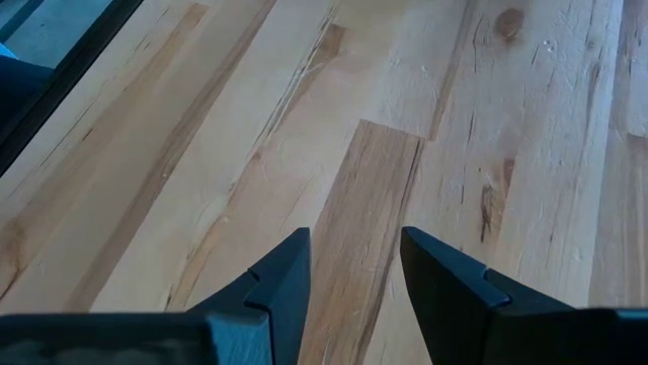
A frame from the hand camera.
In this image, is pixel (209, 77) over 47 cm away from the camera? No
Next, the distance between pixel (478, 196) and pixel (320, 65). No need to be exact. Approximately 12 cm
Using depth, how far is pixel (209, 77) from pixel (448, 81)? No need to be exact. Approximately 15 cm
Depth reading at pixel (448, 81)? No need to be exact. Approximately 20 cm
